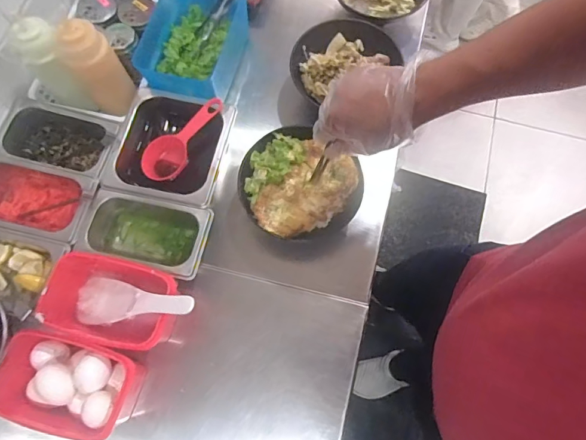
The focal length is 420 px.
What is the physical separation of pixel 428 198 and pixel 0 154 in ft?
4.106

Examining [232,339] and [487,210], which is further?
[487,210]

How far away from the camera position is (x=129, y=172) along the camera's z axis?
0.651 m

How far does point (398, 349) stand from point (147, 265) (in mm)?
942

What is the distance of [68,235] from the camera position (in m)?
0.624

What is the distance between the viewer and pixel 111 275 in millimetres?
631

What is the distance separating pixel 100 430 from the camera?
1.704ft

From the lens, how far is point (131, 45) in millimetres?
685

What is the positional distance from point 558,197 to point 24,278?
161.5 cm

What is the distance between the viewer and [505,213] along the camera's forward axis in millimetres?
1480

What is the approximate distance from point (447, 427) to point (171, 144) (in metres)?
0.532

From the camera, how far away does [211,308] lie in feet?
2.136

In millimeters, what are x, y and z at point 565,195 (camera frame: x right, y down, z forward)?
(1010, -90, 1483)

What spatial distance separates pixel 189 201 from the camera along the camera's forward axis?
0.624 m

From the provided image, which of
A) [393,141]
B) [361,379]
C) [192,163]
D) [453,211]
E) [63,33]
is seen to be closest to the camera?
[393,141]

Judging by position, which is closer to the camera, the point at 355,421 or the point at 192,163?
the point at 192,163

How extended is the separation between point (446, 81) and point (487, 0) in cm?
142.5

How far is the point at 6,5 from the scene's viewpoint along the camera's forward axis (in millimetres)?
638

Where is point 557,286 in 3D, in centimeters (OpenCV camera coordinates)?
(17.9, 4.5, 27.1)

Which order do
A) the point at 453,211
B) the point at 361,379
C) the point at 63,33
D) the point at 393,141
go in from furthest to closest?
the point at 453,211
the point at 361,379
the point at 63,33
the point at 393,141

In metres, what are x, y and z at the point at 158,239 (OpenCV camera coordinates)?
(-0.202, 0.029, 0.660)

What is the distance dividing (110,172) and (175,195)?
0.106m
